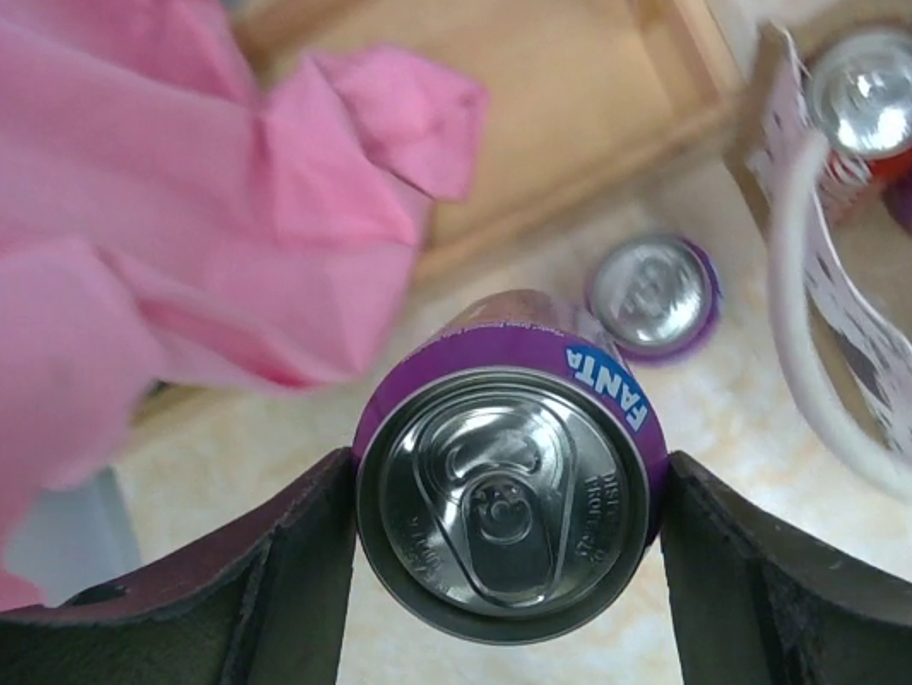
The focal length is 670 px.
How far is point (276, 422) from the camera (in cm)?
49.3
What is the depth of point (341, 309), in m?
0.373
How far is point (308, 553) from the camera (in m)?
0.106
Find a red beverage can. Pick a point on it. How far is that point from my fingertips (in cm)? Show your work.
Where the fingertips would meet: pixel (512, 469), depth ~ 14.9 cm
Red beverage can: pixel (873, 91), depth ~ 28.2 cm
Forward = object depth - fingertip depth = 28.2 - 14.9 = 13.3 cm
Right of the fingertips ~ 15.5 cm
Down from the fingertips ~ -14.3 cm
Distance = sqrt(forward**2 + right**2 + down**2) = sqrt(13.3**2 + 15.5**2 + (-14.3)**2) = 24.9 cm
